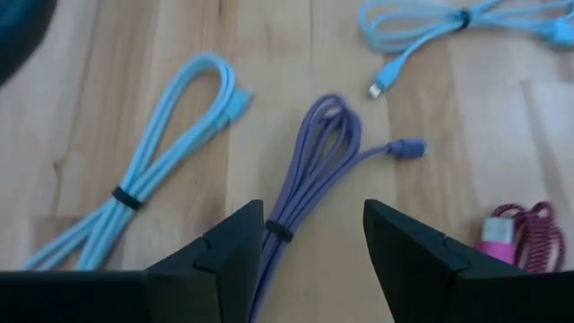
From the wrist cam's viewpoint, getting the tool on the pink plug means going down.
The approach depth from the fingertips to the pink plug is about 17 mm.
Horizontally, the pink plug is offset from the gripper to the right.
